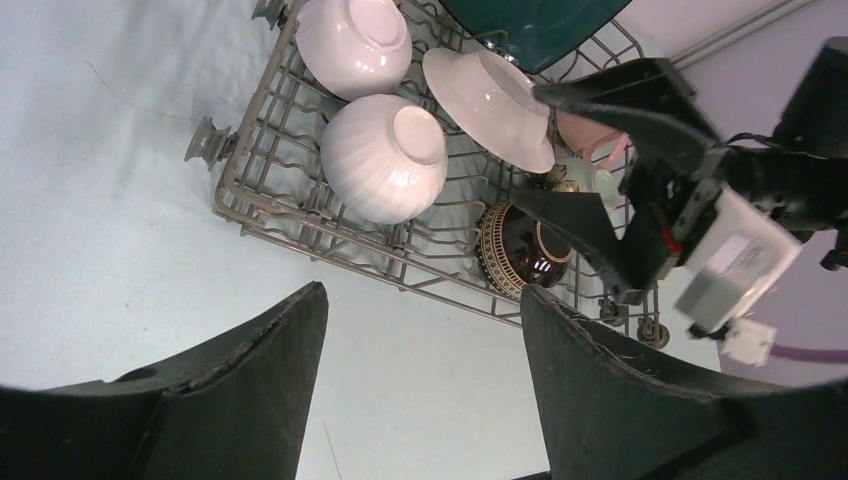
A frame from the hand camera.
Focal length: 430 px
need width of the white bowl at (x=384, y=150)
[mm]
about 108 mm
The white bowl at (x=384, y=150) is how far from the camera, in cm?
about 33.8 cm
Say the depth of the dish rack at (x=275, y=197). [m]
about 0.347 m
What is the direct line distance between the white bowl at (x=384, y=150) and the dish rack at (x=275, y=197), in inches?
about 3.8 in
